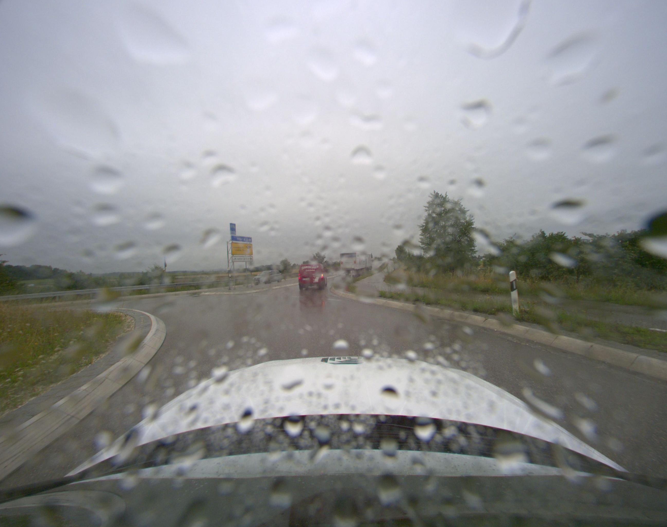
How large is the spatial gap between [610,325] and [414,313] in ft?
13.1

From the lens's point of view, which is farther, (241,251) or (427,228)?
(241,251)

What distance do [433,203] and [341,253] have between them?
22.0 meters

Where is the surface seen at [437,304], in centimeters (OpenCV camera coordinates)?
(328, 129, 781)

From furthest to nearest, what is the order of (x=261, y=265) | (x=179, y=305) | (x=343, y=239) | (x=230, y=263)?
(x=343, y=239) → (x=261, y=265) → (x=230, y=263) → (x=179, y=305)

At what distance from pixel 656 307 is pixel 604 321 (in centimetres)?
307

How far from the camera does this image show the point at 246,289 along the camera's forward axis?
62.9ft

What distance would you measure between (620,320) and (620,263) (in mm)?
7930

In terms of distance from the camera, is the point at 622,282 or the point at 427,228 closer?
the point at 622,282

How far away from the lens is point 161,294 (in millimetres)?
22717

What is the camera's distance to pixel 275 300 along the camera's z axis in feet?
39.7

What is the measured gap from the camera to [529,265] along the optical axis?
13.2 m

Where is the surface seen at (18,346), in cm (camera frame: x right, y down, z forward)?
(-569, 148, 464)

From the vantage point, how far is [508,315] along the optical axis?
5951mm

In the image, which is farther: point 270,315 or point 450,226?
point 450,226

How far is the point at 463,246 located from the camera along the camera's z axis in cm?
1592

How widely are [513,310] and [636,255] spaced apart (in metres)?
10.3

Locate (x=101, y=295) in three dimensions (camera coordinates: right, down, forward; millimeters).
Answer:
(-19291, 2660, 21179)

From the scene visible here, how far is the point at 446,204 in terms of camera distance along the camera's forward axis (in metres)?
16.7

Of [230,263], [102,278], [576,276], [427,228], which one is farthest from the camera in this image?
[102,278]

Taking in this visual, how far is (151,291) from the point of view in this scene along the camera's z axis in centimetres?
2288

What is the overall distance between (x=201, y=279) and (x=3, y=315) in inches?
904

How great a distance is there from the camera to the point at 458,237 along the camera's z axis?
659 inches
